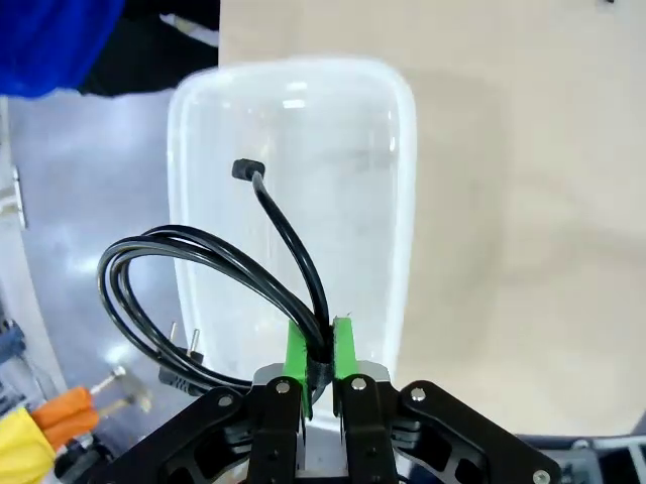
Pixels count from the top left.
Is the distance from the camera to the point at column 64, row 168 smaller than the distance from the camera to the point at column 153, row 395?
Yes
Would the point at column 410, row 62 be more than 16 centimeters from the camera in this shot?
Yes
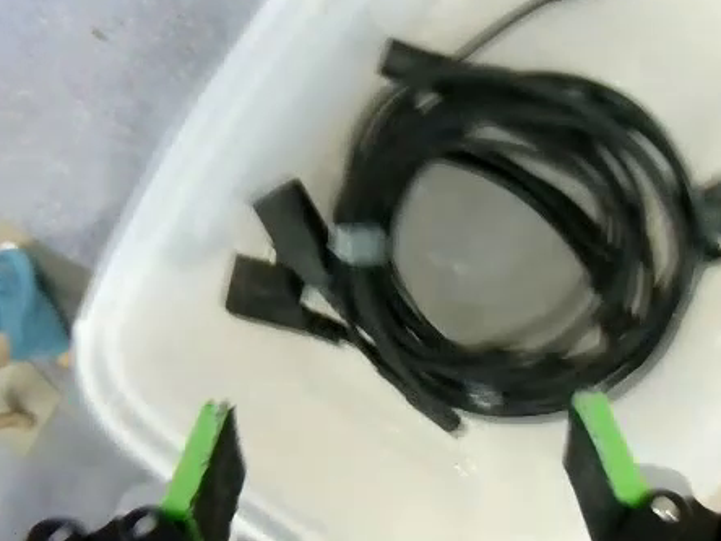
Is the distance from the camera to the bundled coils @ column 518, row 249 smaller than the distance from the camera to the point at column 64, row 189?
Yes
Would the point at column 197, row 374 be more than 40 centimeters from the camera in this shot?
No
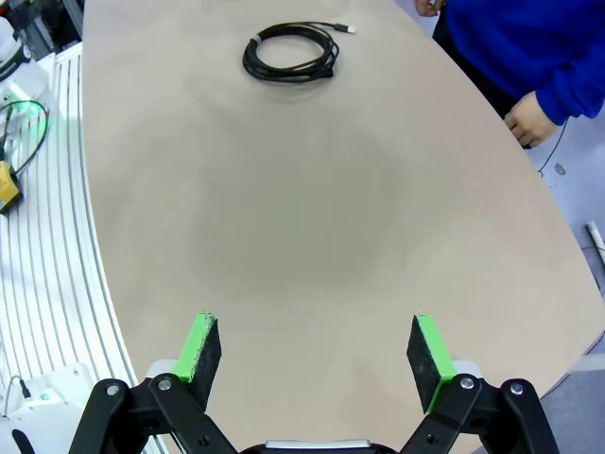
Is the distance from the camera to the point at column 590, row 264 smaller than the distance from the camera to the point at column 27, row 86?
No
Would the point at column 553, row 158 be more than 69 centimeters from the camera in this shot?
Yes
